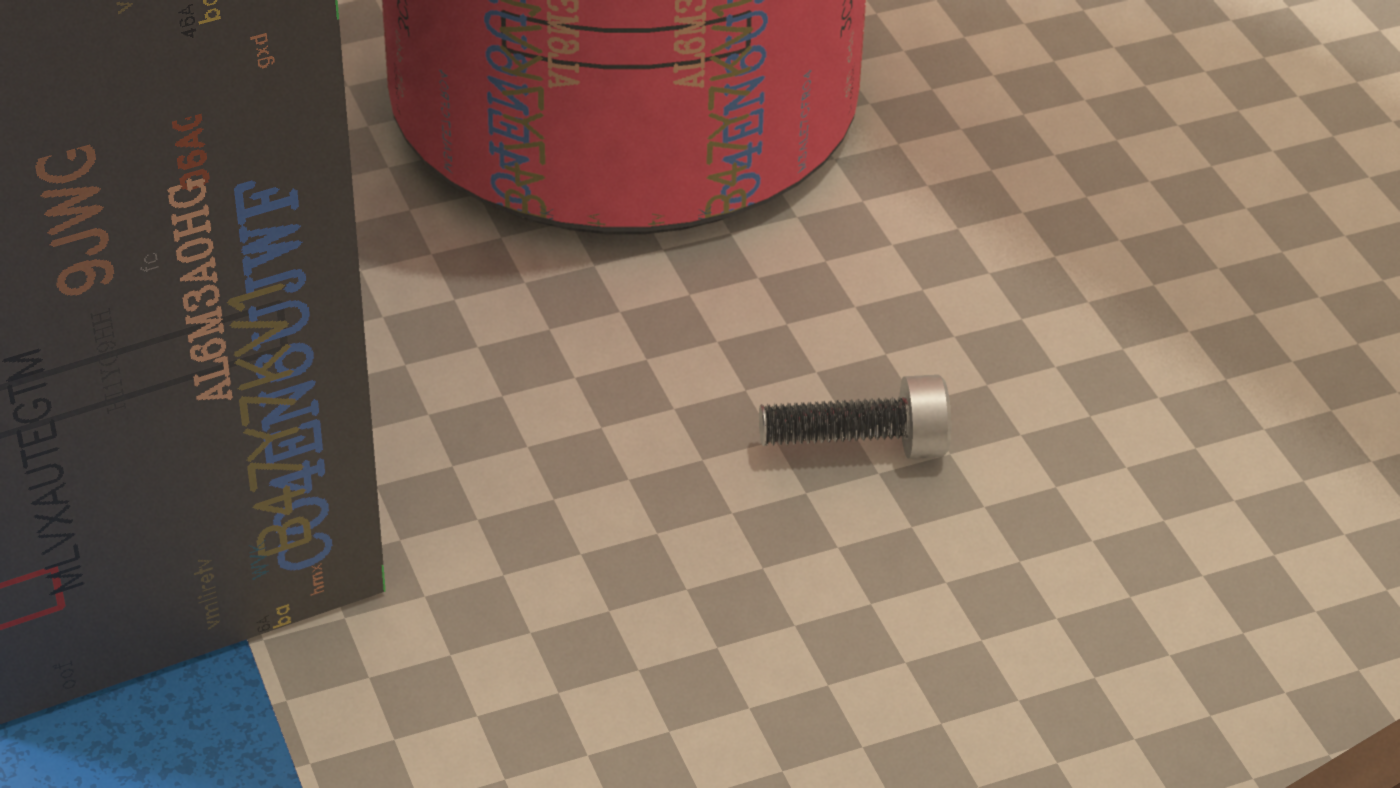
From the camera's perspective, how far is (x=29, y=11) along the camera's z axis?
293 millimetres

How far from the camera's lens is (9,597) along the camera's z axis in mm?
344

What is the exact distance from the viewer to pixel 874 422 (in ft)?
1.286

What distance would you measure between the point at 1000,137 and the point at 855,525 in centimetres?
8.9

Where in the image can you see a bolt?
(869,419)

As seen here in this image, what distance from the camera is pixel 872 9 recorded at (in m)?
0.473

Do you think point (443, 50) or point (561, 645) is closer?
point (561, 645)

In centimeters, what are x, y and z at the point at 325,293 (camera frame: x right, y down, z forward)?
(-4.4, -1.2, 33.7)

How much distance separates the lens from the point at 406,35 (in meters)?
0.422

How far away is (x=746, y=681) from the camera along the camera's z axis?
0.366m

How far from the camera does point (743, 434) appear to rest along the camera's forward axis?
0.399 meters

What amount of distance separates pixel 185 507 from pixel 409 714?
3.9 cm

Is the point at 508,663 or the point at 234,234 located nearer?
the point at 234,234

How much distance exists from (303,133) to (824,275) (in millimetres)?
122

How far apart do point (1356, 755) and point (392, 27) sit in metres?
0.187

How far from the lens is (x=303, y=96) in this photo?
1.038ft

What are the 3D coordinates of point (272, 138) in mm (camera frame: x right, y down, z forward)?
(-48, -28, 318)
